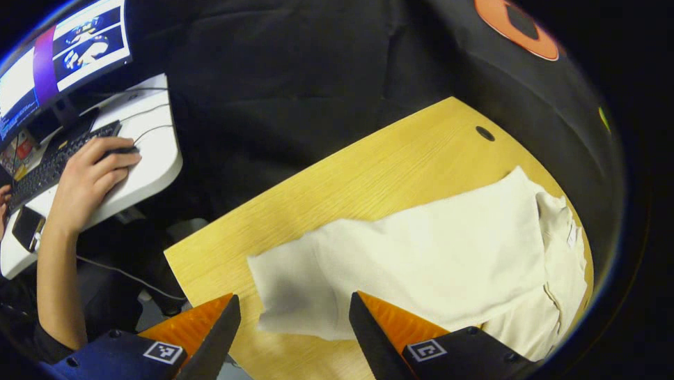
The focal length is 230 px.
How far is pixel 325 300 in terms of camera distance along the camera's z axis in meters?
0.16

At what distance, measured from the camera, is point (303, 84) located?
0.59m

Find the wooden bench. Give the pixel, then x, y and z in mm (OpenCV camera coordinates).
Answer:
(341, 181), at (5, -11, 248)

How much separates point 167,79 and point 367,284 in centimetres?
68.4

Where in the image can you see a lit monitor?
[56,66]

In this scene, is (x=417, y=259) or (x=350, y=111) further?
(x=350, y=111)

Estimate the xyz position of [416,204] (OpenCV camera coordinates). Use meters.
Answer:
(0.091, 0.017, 0.244)

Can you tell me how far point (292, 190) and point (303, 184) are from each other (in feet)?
0.05

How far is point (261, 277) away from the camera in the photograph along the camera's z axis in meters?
0.16

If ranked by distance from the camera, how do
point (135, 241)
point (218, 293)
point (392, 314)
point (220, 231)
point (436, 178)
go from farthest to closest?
1. point (135, 241)
2. point (436, 178)
3. point (220, 231)
4. point (218, 293)
5. point (392, 314)

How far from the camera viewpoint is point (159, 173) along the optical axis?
194 millimetres

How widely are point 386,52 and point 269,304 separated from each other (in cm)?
77.2

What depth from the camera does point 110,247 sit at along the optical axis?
0.26 m

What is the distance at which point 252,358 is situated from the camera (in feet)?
0.38

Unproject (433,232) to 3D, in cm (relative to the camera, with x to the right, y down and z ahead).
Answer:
(10.4, 4.8, 21.7)

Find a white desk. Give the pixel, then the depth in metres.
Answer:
(153, 153), 0.211 metres

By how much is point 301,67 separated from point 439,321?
67.9 centimetres

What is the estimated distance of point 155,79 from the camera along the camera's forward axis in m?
0.38

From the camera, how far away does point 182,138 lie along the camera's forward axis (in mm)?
572

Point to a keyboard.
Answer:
(56, 164)

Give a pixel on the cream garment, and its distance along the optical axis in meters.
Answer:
[445, 258], 0.199 meters

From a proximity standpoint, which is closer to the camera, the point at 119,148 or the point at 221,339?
the point at 221,339
